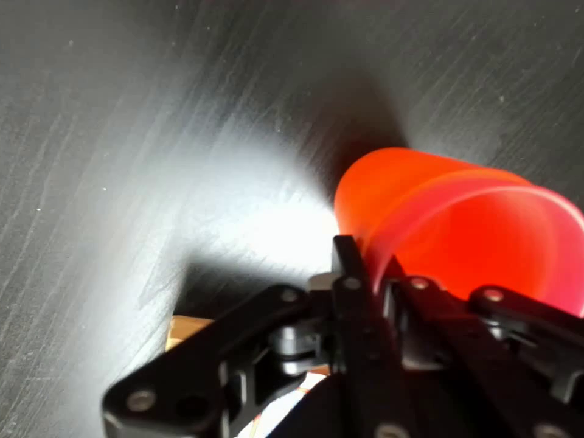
> quick q: pixel (139, 64) under 20 in from the cam? True or false?
True
> Tell me how far it is between pixel (81, 167) and pixel (139, 64).
Approx. 2.4 in
> If I'm looking through this camera, how far away is pixel (81, 167)?
Approx. 8.8 in
> Work out whether pixel (491, 336) or pixel (575, 84) is the more distant one.
Pixel (575, 84)
> i need the depth for pixel (97, 167)
Approx. 8.8 in
> Distance of pixel (556, 93) from the lens?
Approx. 9.7 in
